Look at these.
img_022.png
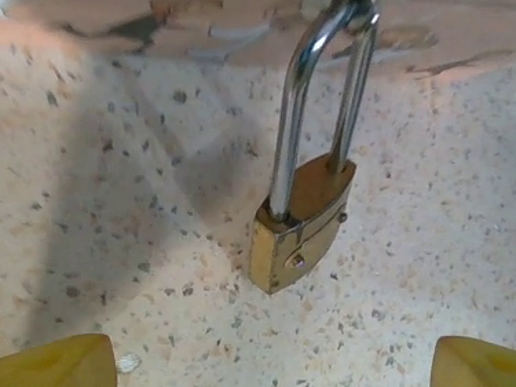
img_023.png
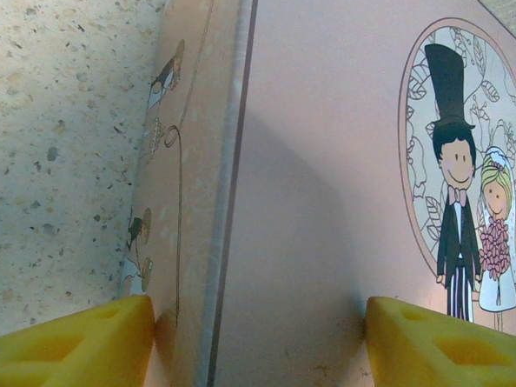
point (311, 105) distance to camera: 92 mm
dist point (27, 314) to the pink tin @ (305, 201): 108 mm
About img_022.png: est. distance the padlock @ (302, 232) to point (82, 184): 49 mm
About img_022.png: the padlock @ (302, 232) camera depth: 120 mm
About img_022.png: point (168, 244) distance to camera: 126 mm
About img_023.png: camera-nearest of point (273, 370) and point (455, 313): Point (273, 370)
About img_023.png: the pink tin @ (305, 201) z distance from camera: 89 mm
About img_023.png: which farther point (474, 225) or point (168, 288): Point (474, 225)
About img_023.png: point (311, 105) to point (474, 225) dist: 92 mm
